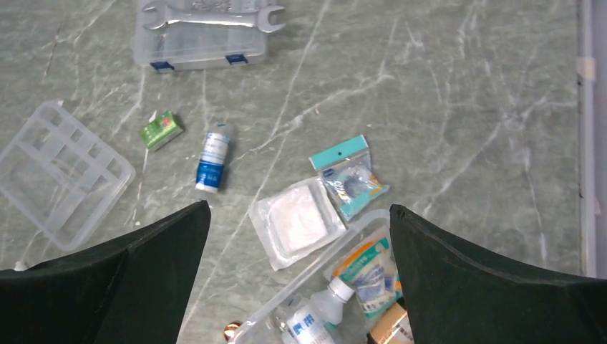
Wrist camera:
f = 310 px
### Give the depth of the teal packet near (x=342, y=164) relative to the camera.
Roughly 423 millimeters from the viewpoint.

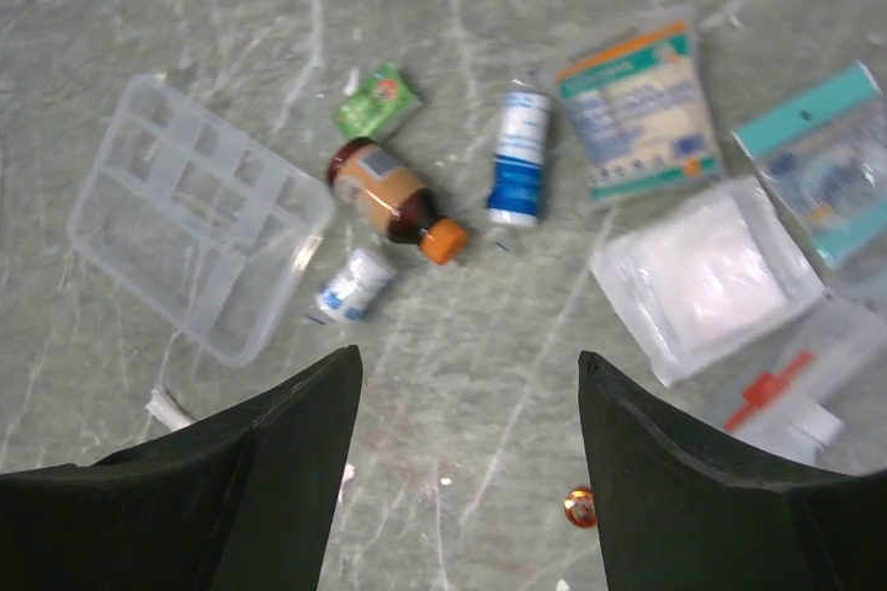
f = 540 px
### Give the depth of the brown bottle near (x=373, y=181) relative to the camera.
Roughly 344 millimeters from the viewpoint.

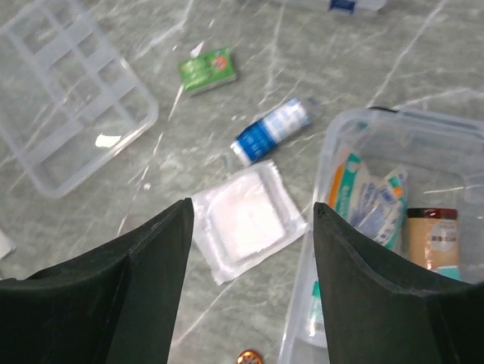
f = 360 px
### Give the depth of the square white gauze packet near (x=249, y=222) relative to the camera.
Roughly 369 millimeters from the viewpoint.

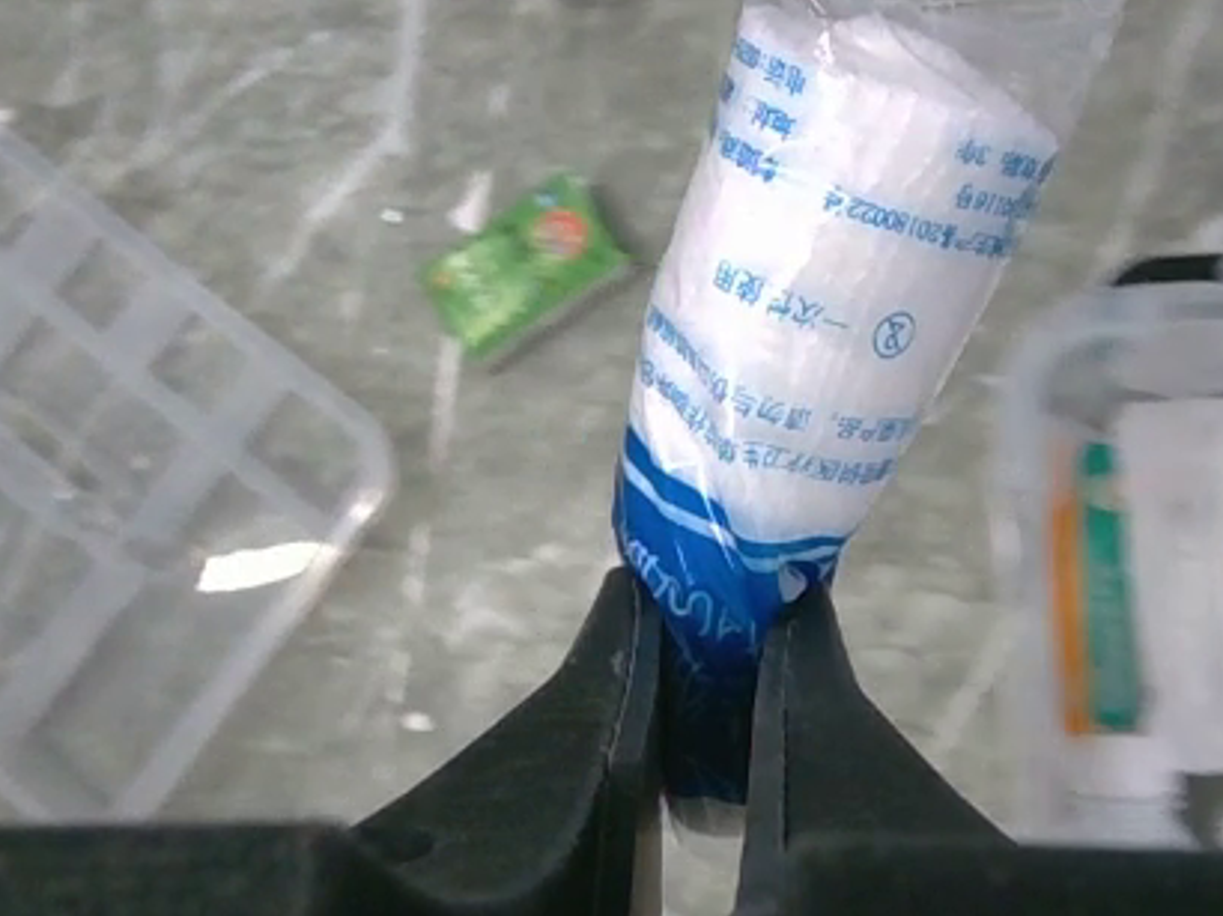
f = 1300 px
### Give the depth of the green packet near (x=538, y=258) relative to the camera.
Roughly 396 millimeters from the viewpoint.

